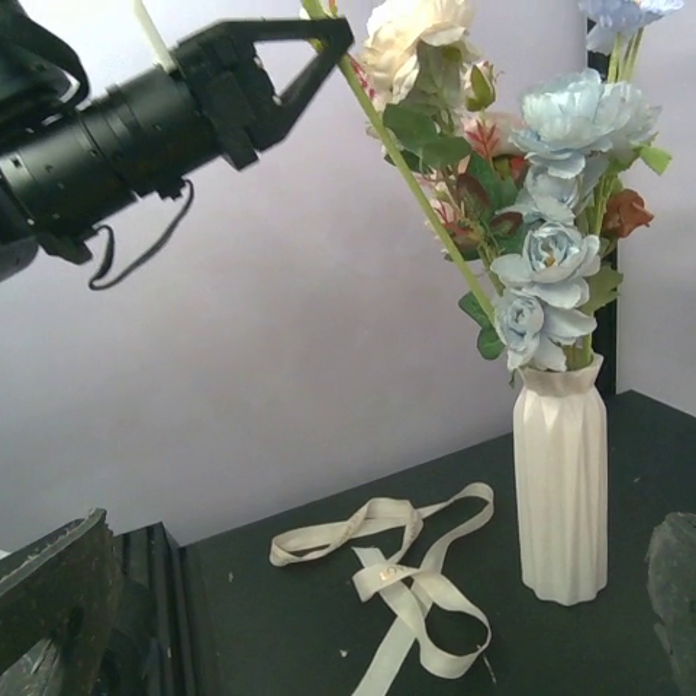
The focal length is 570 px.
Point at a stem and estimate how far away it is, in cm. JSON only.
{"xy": [380, 126], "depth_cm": 35.8}
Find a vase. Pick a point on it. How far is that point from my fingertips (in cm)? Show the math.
Where the fingertips would meet: at (383, 547), depth ≈ 9.6 cm
Vase: at (561, 419), depth ≈ 46.1 cm
Ahead = object depth - fingertip depth = 46.1 - 9.6 = 36.5 cm
Right of the fingertips ≈ 15.6 cm
Down from the fingertips ≈ 2.4 cm
Total distance = sqrt(ahead^2 + right^2 + down^2) = sqrt(36.5^2 + 15.6^2 + 2.4^2) = 39.8 cm
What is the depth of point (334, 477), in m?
0.833
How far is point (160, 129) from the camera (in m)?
0.297
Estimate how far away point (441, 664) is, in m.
0.480
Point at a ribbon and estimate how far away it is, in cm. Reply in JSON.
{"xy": [380, 576], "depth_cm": 56.8}
